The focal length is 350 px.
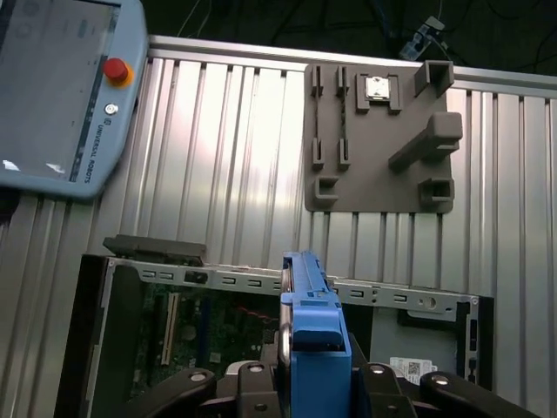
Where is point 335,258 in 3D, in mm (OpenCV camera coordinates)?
(77, 61, 466)

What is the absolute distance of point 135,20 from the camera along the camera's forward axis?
471mm

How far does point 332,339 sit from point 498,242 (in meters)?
0.46

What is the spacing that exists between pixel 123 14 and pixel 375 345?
1.716ft

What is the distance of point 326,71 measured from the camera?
49.0 centimetres

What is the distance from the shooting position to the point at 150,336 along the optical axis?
433mm

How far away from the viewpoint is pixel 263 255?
1.521ft

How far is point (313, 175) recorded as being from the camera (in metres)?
0.47

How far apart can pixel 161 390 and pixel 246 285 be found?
0.643 feet

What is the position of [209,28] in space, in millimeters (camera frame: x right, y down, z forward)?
(-274, -731, 1350)

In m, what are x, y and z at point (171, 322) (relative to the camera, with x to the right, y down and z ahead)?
(-0.134, 0.137, 0.431)

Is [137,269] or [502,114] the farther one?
[502,114]

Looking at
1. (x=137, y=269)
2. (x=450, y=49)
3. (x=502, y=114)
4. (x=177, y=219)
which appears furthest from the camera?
(x=450, y=49)

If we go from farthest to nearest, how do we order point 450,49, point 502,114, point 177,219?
point 450,49
point 502,114
point 177,219

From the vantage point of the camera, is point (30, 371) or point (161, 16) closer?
point (30, 371)

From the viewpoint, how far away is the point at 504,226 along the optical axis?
18.76 inches

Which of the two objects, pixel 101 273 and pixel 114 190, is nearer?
pixel 101 273

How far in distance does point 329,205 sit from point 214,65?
26.4 cm

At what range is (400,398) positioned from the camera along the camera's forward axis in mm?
91

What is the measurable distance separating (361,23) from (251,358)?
4.343 ft

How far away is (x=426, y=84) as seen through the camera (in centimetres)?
46.6

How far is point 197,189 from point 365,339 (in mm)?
290

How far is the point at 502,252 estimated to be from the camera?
0.47 metres
